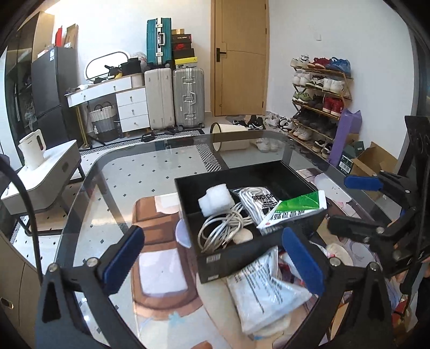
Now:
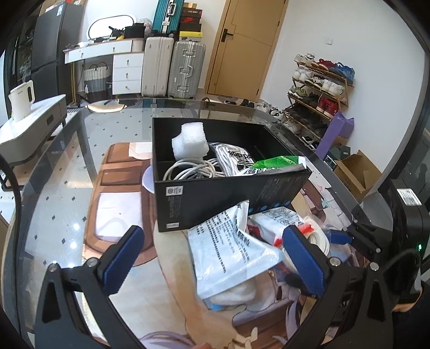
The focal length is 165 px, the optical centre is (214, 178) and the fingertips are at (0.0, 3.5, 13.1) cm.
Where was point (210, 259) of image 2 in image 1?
[249, 302]
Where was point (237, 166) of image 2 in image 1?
[263, 210]
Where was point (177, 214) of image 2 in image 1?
[217, 269]
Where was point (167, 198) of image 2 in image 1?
[208, 264]
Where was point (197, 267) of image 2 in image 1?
[239, 310]
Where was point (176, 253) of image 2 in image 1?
[219, 300]
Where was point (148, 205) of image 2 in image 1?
[187, 261]
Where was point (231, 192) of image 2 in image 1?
[261, 246]
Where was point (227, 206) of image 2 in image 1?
[258, 254]
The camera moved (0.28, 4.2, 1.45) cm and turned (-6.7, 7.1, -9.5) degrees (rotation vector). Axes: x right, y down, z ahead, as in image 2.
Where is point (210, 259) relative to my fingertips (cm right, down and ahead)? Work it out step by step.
In image 1: (249, 302)
Lens distortion: too large to triangulate
Estimated depth ≈ 12.5 cm
Right of the camera ≈ -0.3 cm
Down from the camera ≈ 6.7 cm
Offset = (right, down, depth) - fingertips = (-0.3, 6.7, 12.5) - (0.0, 3.5, 13.1) = (-0.3, 3.2, -0.6) cm
Between the fingers? no
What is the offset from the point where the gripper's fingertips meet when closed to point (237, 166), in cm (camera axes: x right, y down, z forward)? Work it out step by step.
In image 1: (263, 210)
Lens distortion: too large to triangulate
Estimated depth ≈ 21.0 cm
Right of the camera = (x - centre x) * depth / focal length = (237 - 214) * 21.0 / 165 = 2.9 cm
Down from the camera = (y - centre y) * depth / focal length = (166 - 178) * 21.0 / 165 = -1.5 cm
Offset = (right, down, depth) - fingertips = (2.9, -1.5, 21.0) - (0.0, 3.5, 13.1) = (2.9, -5.0, 7.9) cm
Between the fingers? no
